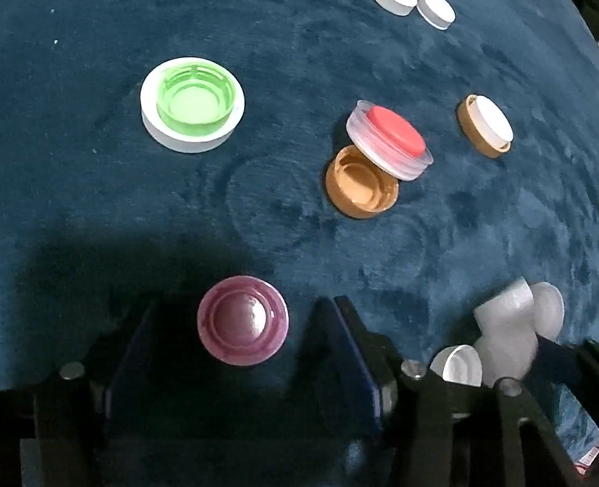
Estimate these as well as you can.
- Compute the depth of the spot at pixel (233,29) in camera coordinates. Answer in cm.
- Close to 14.4 cm.
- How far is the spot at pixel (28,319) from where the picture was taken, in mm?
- Maybe 93 mm.
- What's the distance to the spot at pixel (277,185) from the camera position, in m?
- 0.134 m or so.
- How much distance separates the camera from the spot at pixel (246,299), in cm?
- It's about 11.6 cm away.
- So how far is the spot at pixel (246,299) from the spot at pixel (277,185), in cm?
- Around 4.6 cm, point to point.
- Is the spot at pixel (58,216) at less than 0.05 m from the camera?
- no
